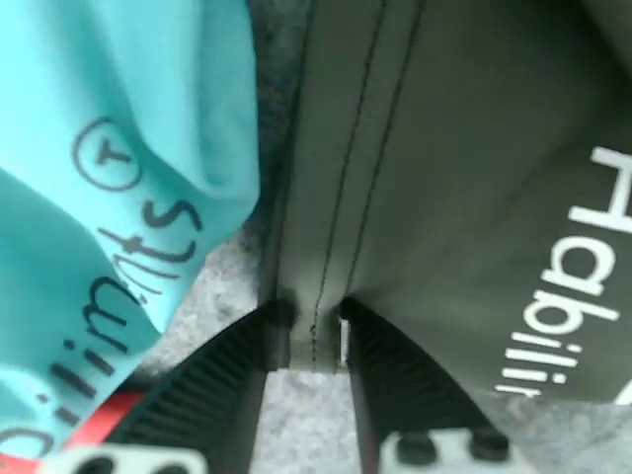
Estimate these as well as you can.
Camera-to-pixel 427,236 range?
1) 209 millimeters 2) 381 millimeters 3) 115 millimeters
3)

What depth does the camera see pixel 575,110 at?
1) 48 millimeters 2) 100 millimeters
2)

Please tell me the depth of pixel 136,82 as seen from the camera.
1) 85 millimeters 2) 146 millimeters
1)

What distance is pixel 529,205 from the camera at?
1) 111 millimeters 2) 79 millimeters
1)

Is pixel 168,176 nearer to the camera than pixel 360,306, or the other way round?
1) pixel 360,306 2) pixel 168,176
2)

